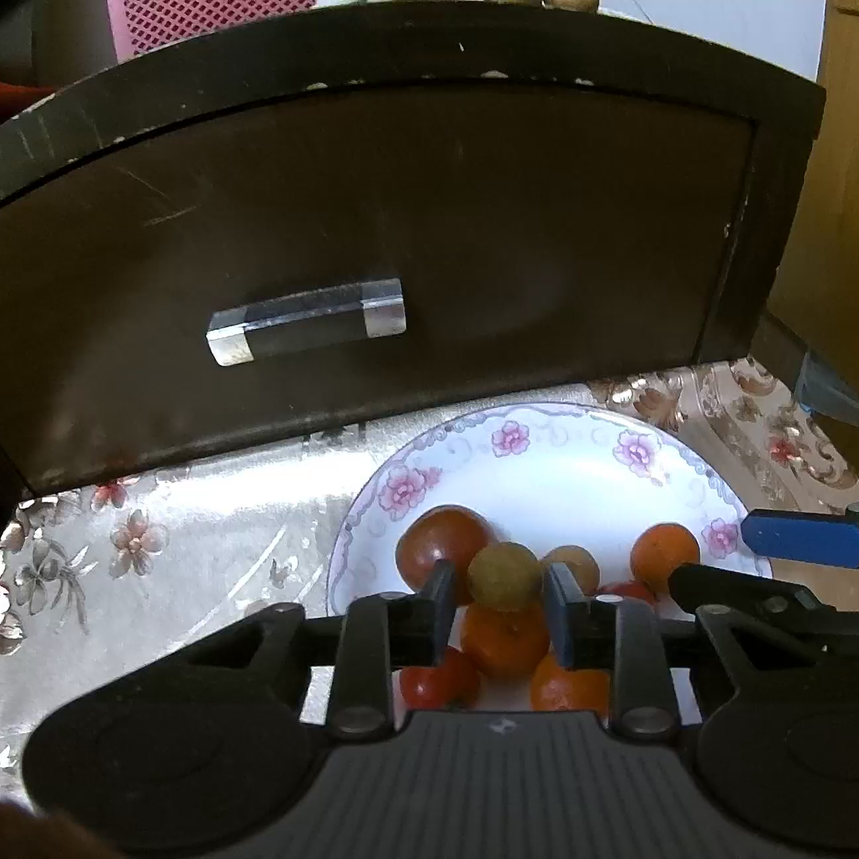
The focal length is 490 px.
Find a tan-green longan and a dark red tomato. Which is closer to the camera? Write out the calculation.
Tan-green longan: at (504, 575), depth ≈ 14.2 cm
Dark red tomato: at (442, 541), depth ≈ 17.7 cm
Comparison: 14.2 < 17.7
Closer to the camera: tan-green longan
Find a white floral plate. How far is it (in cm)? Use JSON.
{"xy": [563, 462], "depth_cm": 24.0}
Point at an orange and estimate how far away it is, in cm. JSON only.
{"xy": [504, 637], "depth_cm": 16.4}
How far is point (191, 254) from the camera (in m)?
0.165
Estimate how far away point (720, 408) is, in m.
0.287
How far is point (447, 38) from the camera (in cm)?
13.2
